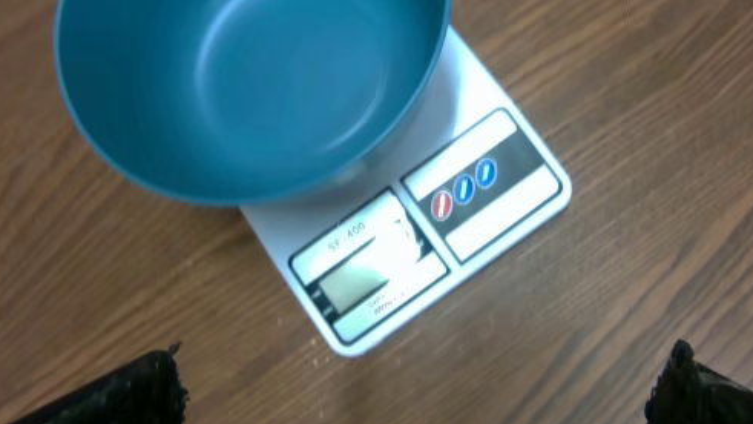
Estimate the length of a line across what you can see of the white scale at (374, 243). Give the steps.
True span ~ 15.2 cm
Edge pixels: (289, 284), (518, 109)
Span in pixels = sqrt((518 - 289)**2 + (284 - 109)**2) = 288 px
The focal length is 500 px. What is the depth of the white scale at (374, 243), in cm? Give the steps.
Distance = focal length * true span / span in pixels = 500 * 15.2 / 288 = 26.4 cm
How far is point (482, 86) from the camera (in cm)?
26.9
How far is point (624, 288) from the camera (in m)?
0.262
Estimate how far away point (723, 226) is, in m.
0.263
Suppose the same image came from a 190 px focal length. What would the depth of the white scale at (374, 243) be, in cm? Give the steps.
Distance = focal length * true span / span in pixels = 190 * 15.2 / 288 = 10.0 cm
